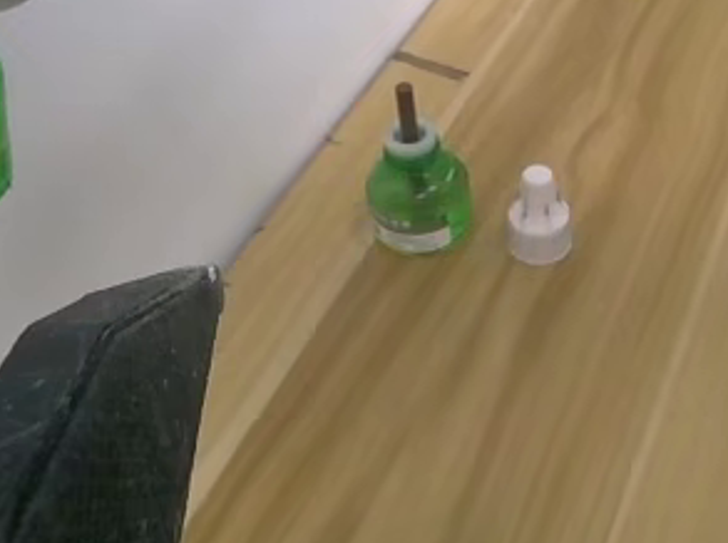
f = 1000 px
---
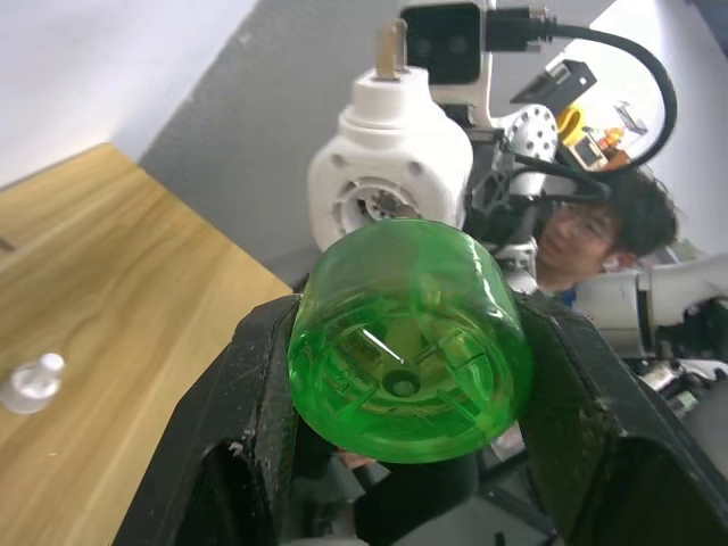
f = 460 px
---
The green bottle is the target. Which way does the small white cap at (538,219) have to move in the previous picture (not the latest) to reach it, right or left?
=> left
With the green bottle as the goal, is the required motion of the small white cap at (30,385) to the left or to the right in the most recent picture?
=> right
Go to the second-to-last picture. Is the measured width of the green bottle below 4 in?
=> yes
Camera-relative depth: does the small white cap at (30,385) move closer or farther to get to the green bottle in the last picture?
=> closer
